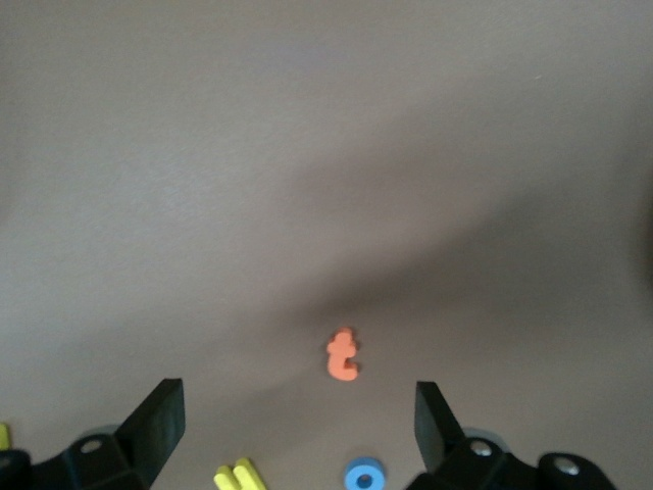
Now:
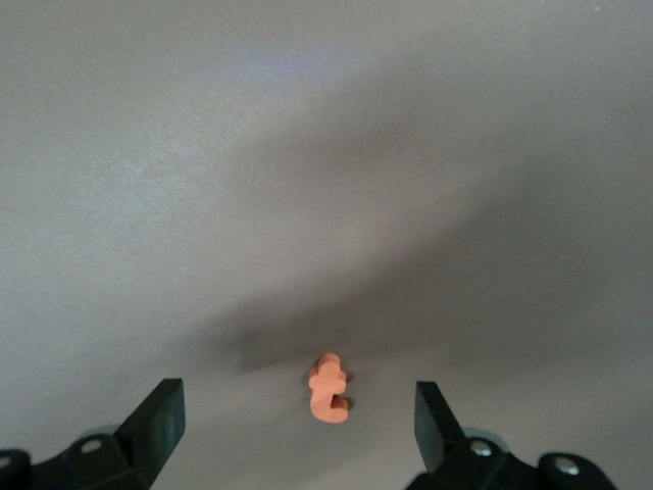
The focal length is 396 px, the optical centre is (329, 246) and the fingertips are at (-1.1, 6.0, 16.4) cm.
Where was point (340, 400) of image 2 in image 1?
[351, 363]
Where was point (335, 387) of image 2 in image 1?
[348, 353]
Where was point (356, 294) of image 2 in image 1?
[368, 282]
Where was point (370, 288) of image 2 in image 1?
[379, 277]
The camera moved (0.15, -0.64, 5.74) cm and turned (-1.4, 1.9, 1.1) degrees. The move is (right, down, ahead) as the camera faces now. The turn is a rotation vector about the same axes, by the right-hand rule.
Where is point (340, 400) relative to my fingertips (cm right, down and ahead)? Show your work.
In image 1: (351, 363)
Lens distortion: small
Corrected for the turn = (351, 363) rotated by (1.4, -1.9, -1.1) degrees = (340, 352)
Disparity in y = 352 - 400 = -48 px
Pixels from centre = 352 - 246 = 106 px
Depth = (focal length · move down - pixels from centre · move ahead) / disparity = (396 · (-0.64) - 106 · 5.74) / (-48) = (-253.44 - 608.44) / (-48) = -861.88 / (-48) = 18.0 cm
Right of the camera = (x - centre x) · depth / focal length = (340 - 329) · 18.0 / 396 = 0.5 cm
Down from the camera = (y - centre y) · depth / focal length = (400 - 246) · 18.0 / 396 = 7.0 cm
From the fingertips = (right, down, depth) - fingertips = (0.5, 7.0, 18.0) - (-1.1, 6.0, 16.4) = (1.6, 1.0, 1.6) cm
Between the fingers? maybe
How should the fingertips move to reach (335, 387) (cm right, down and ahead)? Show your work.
In image 1: (348, 353)
Lens distortion: small
Corrected for the turn = (348, 353) rotated by (1.4, -1.9, -1.1) degrees = (337, 342)
Disparity in y = 342 - 387 = -45 px
Pixels from centre = 342 - 246 = 96 px
Depth = (focal length · move down - pixels from centre · move ahead) / disparity = (396 · (-0.64) - 96 · 5.74) / (-45) = (-253.44 - 551.04) / (-45) = -804.48 / (-45) = 17.9 cm
Right of the camera = (x - centre x) · depth / focal length = (335 - 329) · 17.9 / 396 = 0.3 cm
Down from the camera = (y - centre y) · depth / focal length = (387 - 246) · 17.9 / 396 = 6.4 cm
From the fingertips = (right, down, depth) - fingertips = (0.3, 6.4, 17.9) - (-1.1, 6.0, 16.4) = (1.4, 0.4, 1.5) cm
Between the fingers? maybe
